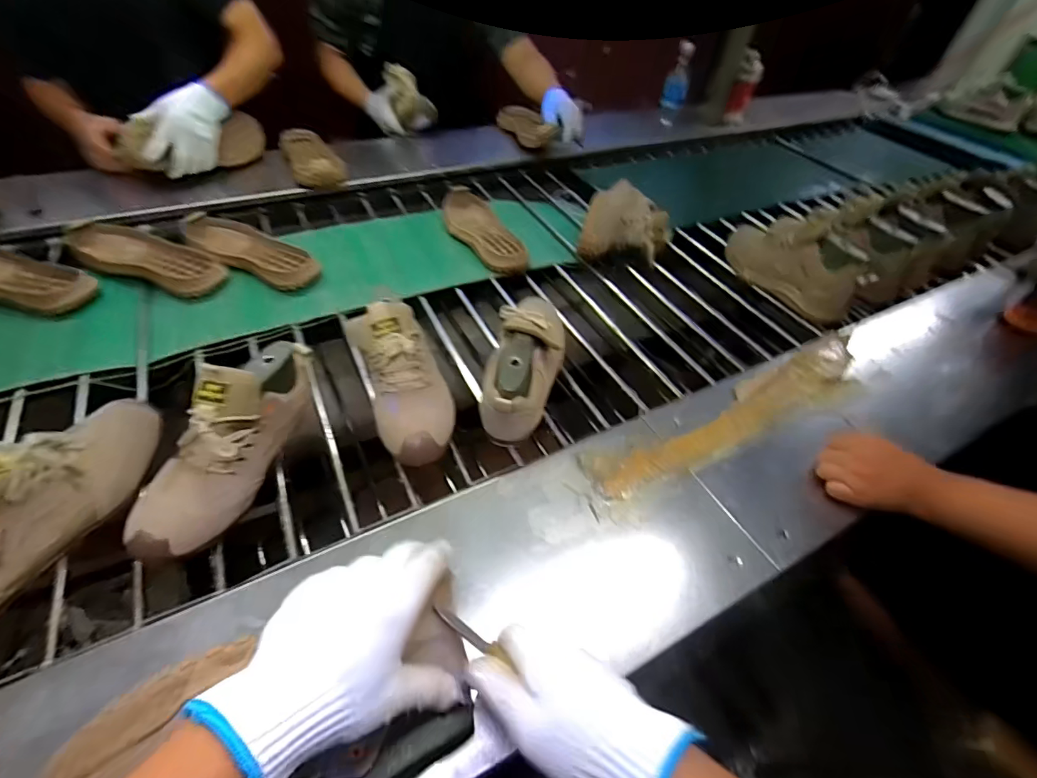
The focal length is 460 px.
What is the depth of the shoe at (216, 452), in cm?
51.2
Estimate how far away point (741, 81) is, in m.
1.388
